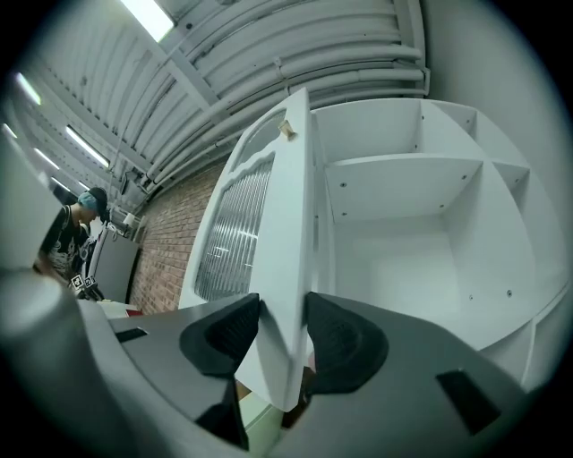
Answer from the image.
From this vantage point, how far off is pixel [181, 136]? 40.3 in.
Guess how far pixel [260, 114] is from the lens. 35.9 in.
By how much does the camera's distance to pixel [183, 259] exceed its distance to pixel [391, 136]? 16.7 in.
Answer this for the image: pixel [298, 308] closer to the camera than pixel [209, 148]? Yes.
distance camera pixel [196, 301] 7.1 in.
